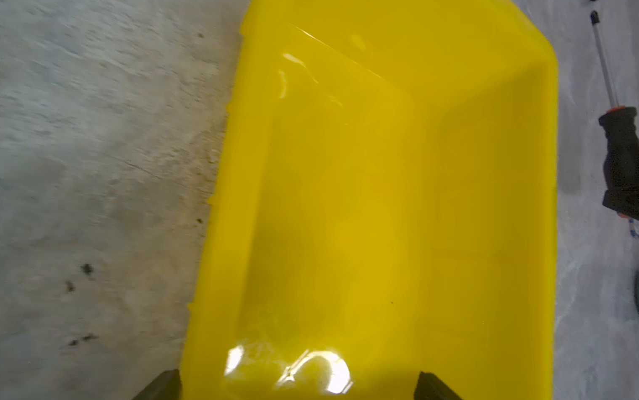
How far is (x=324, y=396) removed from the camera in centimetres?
15.7

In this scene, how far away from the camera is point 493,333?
6.79 inches

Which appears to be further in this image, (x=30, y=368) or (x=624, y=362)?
(x=624, y=362)

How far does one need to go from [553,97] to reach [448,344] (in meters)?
0.16

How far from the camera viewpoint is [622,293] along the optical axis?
39.7cm

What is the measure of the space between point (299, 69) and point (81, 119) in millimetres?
108

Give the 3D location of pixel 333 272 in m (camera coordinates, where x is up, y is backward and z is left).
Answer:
(-0.041, -0.167, -0.008)

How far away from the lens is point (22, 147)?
0.10 meters

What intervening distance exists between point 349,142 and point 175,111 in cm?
9.8

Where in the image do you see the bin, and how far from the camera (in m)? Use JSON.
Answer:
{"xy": [389, 173], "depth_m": 0.192}

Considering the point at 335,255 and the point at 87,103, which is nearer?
the point at 87,103

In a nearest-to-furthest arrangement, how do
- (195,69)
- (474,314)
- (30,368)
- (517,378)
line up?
(30,368), (195,69), (517,378), (474,314)

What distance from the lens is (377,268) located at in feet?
0.60

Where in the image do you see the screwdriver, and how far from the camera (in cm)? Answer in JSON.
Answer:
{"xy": [624, 150], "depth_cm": 29.0}

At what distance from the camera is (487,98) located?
0.20 m

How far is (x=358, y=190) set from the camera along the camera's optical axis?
179 mm

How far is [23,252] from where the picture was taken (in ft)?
0.33

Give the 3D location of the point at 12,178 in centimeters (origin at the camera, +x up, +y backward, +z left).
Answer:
(0.8, -10.1, 11.7)

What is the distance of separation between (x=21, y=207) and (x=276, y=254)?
106 mm
